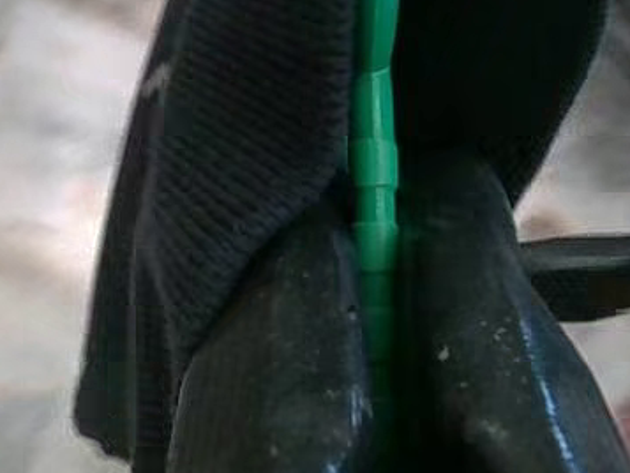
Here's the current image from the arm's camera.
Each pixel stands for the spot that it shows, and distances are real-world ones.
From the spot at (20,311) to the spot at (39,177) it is 16.7 cm.
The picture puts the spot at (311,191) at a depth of 6.9 cm.
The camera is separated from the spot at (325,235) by 6.9 cm.
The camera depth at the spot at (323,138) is 6.8 cm.
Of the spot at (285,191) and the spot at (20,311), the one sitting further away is the spot at (20,311).
